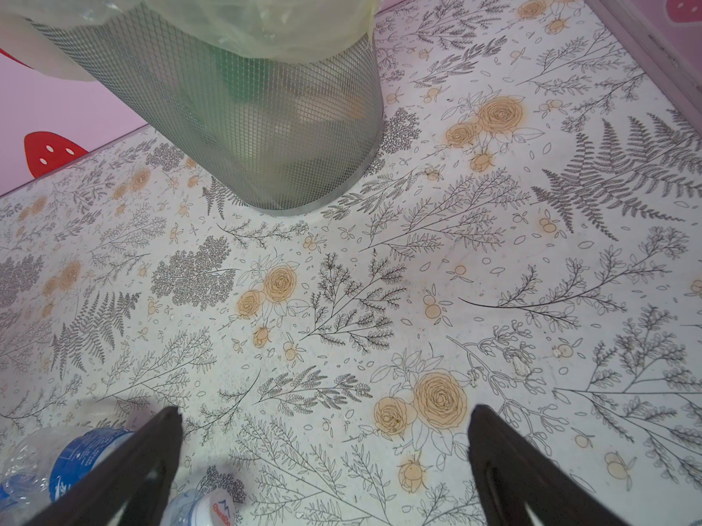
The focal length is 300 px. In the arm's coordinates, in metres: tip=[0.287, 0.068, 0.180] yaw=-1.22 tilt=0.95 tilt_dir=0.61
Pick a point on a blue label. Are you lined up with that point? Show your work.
Blue label: at (80, 455)
Going straight down, the gripper lands at: (395, 416)
Error right in the image ≈ -0.273 m
Error up in the image ≈ -0.033 m
Image right, in the arm's axes = (cos(yaw), sin(yaw)) = (cos(-1.22), sin(-1.22)) = (0.344, -0.939)
Image up, in the arm's axes = (-sin(yaw), cos(yaw)) = (0.939, 0.344)
Move = error right × image right + error up × image up = -0.273 × (0.344, -0.939) + (-0.033) × (0.939, 0.344) = (-0.125, 0.245) m
Goal = tip + move = (0.287, 0.068) + (-0.125, 0.245) = (0.162, 0.313) m
Length of the move = √((-0.125)² + 0.245²) = 0.275 m
Lined up (within 0.02 m)? 0.275 ≥ 0.02, so no
